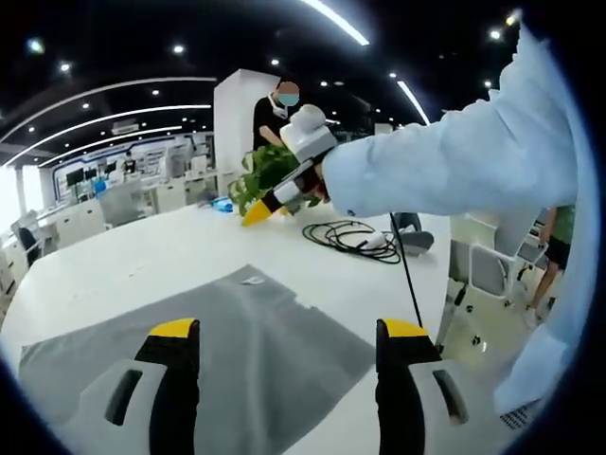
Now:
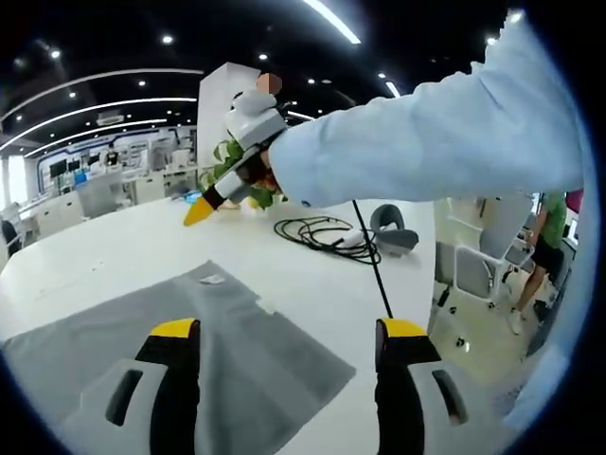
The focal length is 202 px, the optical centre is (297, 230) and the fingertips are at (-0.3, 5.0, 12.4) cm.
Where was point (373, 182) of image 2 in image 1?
[409, 198]
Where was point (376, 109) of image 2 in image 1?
[412, 135]
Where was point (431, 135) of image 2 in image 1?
[456, 160]
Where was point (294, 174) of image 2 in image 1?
[345, 188]
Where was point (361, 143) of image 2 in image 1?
[400, 164]
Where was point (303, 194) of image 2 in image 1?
[350, 205]
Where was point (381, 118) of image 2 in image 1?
[416, 144]
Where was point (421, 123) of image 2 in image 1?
[449, 150]
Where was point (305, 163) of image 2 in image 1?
[354, 178]
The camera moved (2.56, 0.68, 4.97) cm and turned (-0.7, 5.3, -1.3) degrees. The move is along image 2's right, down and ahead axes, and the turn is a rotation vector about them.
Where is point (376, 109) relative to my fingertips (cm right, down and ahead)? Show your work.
In image 1: (412, 135)
Lens distortion: too large to triangulate
Estimated depth ≈ 16.5 cm
Right of the camera ≈ 8.0 cm
Down from the camera ≈ -12.2 cm
From the fingertips = (right, down, depth) − fingertips = (8.0, -12.2, 16.5) − (-0.3, 5.0, 12.4) = (8.3, -17.2, 4.1) cm
Is that point where the fingertips would close? no
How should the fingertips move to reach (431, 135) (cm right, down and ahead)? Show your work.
In image 1: (456, 160)
Lens distortion: too large to triangulate
Estimated depth ≈ 13.0 cm
Right of the camera ≈ 11.6 cm
Down from the camera ≈ -8.2 cm
From the fingertips = (right, down, depth) − fingertips = (11.6, -8.2, 13.0) − (-0.3, 5.0, 12.4) = (11.9, -13.2, 0.6) cm
Is that point where the fingertips would close? no
